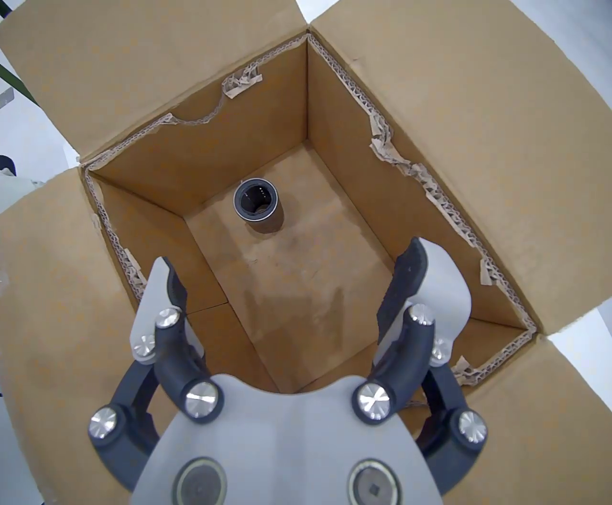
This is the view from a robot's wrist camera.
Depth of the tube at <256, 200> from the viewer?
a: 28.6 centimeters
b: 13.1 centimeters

a

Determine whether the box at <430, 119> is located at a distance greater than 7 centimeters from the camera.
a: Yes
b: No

a

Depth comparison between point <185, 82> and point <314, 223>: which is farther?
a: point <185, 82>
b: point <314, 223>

b

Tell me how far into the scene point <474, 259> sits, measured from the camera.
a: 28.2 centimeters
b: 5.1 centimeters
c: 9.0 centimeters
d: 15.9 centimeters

d

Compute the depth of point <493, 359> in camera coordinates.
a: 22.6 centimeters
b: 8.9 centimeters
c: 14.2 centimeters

c

